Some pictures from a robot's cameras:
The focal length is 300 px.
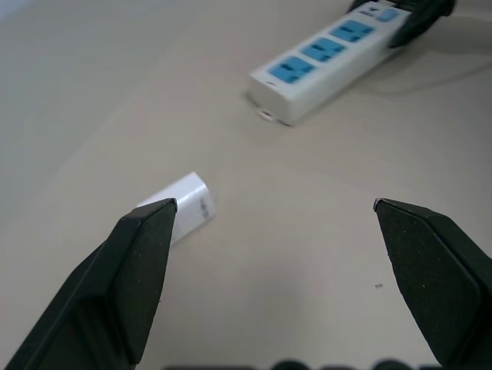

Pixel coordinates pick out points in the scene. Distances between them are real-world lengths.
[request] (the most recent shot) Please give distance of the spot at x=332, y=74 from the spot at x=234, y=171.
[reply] ~12.4 cm.
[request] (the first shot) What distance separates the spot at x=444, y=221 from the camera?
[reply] ~7.4 cm.
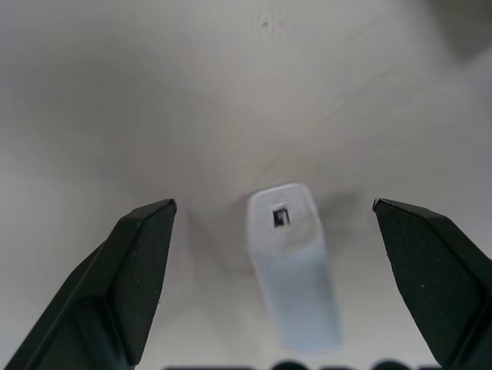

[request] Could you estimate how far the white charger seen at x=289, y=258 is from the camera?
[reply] ~11.0 cm.
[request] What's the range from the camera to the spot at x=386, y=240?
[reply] ~9.6 cm.
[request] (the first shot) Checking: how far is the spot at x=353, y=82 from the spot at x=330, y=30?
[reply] ~5.7 cm.
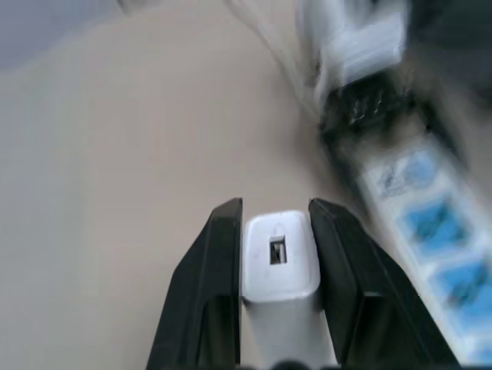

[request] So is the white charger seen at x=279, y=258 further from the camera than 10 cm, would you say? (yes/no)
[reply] No.
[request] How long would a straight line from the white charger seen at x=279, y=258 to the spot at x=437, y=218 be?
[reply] ~16.6 cm.
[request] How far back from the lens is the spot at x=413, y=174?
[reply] ~21.8 cm.
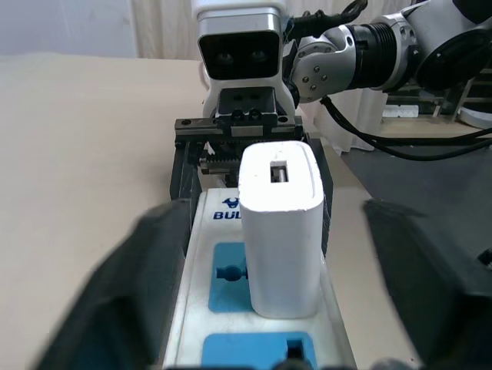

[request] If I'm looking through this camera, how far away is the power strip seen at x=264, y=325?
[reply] ~9.1 cm.
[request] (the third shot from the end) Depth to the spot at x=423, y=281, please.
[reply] ~7.7 cm.
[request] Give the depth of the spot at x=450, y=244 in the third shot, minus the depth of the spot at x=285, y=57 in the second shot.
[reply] 10.3 cm.
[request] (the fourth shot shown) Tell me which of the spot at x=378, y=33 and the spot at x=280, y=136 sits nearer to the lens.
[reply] The spot at x=280, y=136.
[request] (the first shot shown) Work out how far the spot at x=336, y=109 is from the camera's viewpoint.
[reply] ~28.1 cm.
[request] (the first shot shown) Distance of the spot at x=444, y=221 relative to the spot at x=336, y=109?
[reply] ~22.4 cm.
